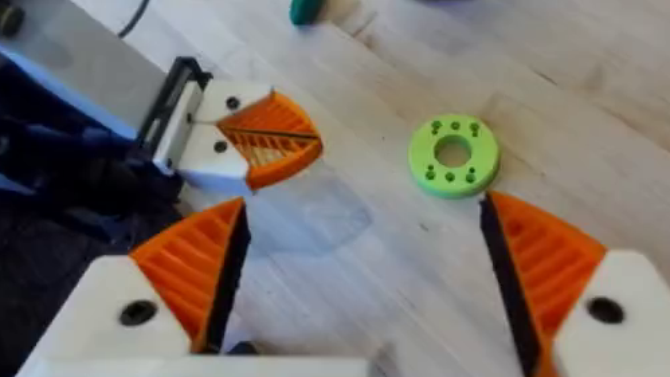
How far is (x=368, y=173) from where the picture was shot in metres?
0.516

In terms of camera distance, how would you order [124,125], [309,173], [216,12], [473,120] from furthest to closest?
[216,12]
[309,173]
[473,120]
[124,125]

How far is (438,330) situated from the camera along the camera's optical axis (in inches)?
17.36

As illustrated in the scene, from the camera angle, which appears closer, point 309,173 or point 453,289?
point 453,289

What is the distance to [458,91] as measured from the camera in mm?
530

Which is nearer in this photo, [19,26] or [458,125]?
[19,26]

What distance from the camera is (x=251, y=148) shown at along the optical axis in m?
0.358

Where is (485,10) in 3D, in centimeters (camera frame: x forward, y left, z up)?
(56.5, -17.7, 21.0)

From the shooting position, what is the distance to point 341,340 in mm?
458

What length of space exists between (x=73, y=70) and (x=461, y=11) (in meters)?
0.427

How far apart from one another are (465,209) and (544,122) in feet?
0.411

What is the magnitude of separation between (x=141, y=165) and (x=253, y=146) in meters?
0.081

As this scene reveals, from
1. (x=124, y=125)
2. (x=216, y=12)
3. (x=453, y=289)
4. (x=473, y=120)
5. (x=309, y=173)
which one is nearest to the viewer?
(x=124, y=125)

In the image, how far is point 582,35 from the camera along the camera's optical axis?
20.56 inches

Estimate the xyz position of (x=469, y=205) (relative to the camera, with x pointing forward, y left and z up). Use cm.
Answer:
(47.8, -13.2, -1.7)

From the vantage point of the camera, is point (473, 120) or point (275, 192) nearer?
point (473, 120)

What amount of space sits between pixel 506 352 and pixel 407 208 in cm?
16.0

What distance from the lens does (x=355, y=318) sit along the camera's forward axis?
46.2 cm

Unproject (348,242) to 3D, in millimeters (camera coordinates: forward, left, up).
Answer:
(492, -14, -54)

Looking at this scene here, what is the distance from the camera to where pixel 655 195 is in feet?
1.445

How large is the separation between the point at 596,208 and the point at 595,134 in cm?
7.9

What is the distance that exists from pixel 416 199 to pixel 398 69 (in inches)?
6.43

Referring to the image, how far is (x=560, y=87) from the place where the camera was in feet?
1.652
